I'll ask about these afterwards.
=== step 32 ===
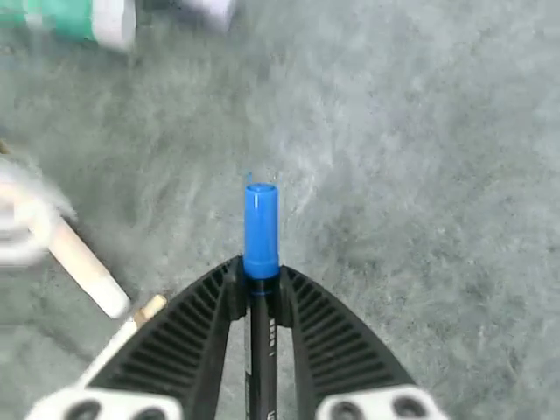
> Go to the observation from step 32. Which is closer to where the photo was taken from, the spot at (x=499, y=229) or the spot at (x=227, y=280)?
The spot at (x=227, y=280)
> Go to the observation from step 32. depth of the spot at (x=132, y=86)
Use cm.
18.5 cm
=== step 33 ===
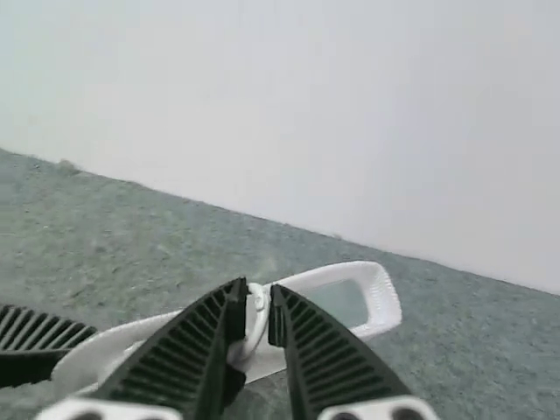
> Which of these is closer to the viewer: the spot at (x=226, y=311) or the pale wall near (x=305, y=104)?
The spot at (x=226, y=311)
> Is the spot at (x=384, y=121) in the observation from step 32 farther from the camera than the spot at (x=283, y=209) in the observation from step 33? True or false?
False
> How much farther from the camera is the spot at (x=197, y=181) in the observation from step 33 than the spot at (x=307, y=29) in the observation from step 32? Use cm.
32.8 cm
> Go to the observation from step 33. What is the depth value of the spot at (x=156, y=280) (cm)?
38.5 cm
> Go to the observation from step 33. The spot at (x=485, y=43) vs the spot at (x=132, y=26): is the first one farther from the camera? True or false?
False
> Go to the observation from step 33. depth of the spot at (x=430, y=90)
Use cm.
38.3 cm
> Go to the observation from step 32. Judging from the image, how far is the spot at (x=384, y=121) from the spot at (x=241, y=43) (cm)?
7.9 cm
